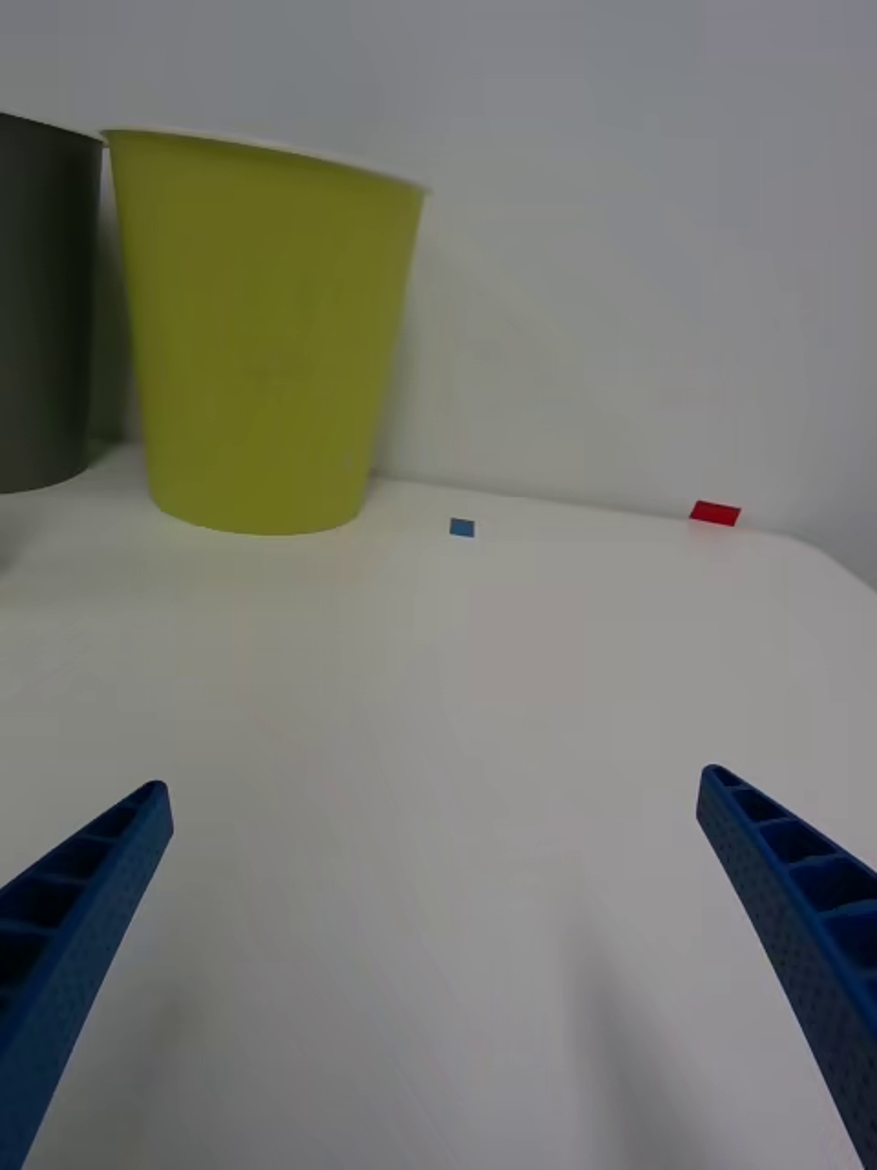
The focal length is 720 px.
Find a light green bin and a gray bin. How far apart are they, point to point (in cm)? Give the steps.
Light green bin: at (262, 329), depth ~ 42.7 cm
Gray bin: at (42, 302), depth ~ 45.6 cm
Offset across the image ~ 15.2 cm
Depth offset = 45.6 - 42.7 = 2.9 cm
Straight-line distance = sqrt(offset across the image**2 + depth offset**2) = sqrt(15.2**2 + 2.9**2) = 15.5 cm
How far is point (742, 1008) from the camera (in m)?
0.213
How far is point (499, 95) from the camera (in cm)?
51.9
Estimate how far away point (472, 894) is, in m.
0.238
